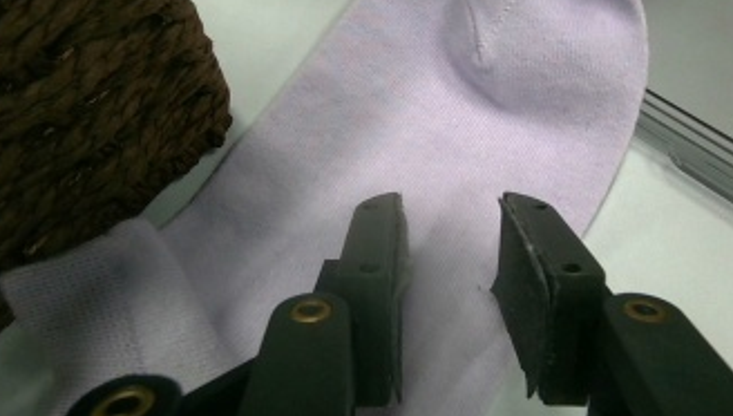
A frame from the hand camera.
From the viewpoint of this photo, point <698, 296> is 10.9 centimetres away.
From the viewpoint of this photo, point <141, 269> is 9.1 centimetres away.
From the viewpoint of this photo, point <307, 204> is 11.7 centimetres away.
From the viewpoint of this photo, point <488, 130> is 11.0 centimetres away.
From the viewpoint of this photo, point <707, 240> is 11.4 centimetres away.
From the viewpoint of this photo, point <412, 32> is 12.1 centimetres away.
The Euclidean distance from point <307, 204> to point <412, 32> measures 5.0 centimetres.
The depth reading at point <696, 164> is 12.1 centimetres.
